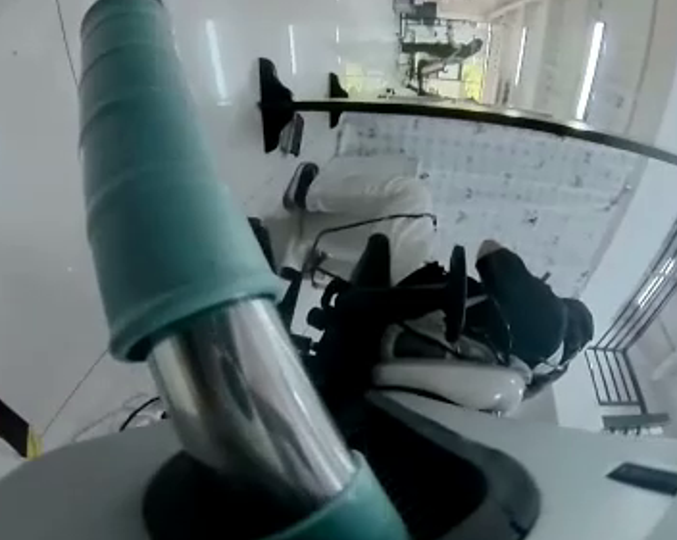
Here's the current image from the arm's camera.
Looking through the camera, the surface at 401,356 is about 0.589m away.
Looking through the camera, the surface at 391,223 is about 0.809m away.
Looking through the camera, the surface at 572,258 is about 1.594m away.
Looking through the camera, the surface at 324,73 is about 1.111m away.
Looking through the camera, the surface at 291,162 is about 1.000m away.
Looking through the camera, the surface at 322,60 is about 1.059m away.
